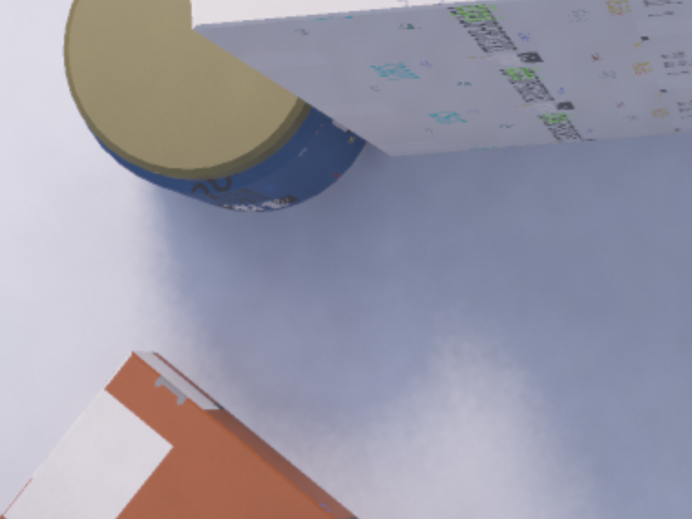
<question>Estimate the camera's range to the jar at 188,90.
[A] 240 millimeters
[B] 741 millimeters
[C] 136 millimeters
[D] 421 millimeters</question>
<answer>[B]</answer>
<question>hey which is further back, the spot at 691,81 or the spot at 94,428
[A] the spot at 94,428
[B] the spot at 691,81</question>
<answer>[A]</answer>
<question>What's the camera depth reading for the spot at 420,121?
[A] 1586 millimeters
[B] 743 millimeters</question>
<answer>[B]</answer>
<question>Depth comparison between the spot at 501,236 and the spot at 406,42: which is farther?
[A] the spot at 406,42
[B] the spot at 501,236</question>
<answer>[B]</answer>
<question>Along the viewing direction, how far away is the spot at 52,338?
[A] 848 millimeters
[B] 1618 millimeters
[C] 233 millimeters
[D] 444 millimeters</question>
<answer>[A]</answer>
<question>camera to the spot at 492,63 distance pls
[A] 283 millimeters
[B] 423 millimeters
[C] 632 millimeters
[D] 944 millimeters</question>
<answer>[C]</answer>
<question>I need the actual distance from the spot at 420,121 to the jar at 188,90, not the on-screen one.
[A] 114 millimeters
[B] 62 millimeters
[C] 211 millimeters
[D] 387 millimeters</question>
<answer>[B]</answer>
